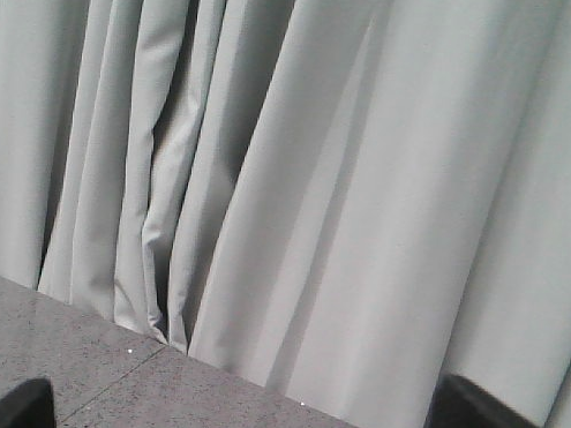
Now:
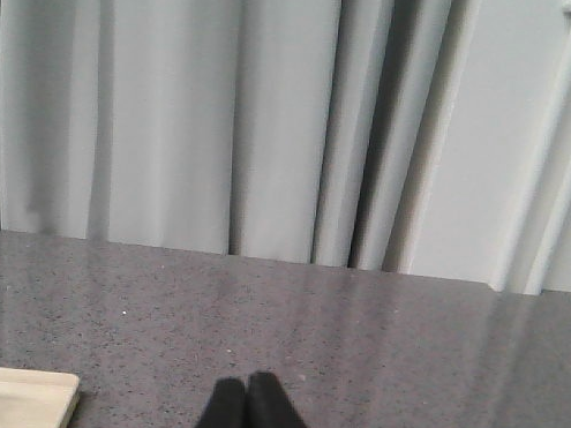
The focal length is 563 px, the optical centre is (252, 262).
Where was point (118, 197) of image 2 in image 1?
[308, 352]
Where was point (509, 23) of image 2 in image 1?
out of view
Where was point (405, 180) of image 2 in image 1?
out of view
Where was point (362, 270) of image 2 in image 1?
out of view
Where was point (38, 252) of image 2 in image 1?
[217, 396]
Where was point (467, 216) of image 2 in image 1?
out of view
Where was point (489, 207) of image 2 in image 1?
out of view
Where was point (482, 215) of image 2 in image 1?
out of view
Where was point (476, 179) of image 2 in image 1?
out of view
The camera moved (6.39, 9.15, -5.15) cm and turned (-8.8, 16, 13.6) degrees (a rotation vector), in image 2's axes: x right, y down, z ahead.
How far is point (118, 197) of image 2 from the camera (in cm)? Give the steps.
Same point in image 1: (308, 352)
Lens distortion: small
Corrected for the turn = (308, 352) rotated by (8.8, -16, -13.6) degrees = (160, 268)
Parallax in y = 268 - 197 = 71 px
Pixels from centre = 268 - 262 = 6 px
Depth = (focal length * move down - pixels from centre * move ahead) / parallax = (563 * 9.15 - 6 * (-5.15)) / 71 = (5151.45 - (-30.9)) / 71 = 5182.35 / 71 = 73.0 cm
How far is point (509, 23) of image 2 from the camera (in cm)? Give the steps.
Same point in image 1: out of view, so can't triangulate
Depth ≈ 63.5 cm
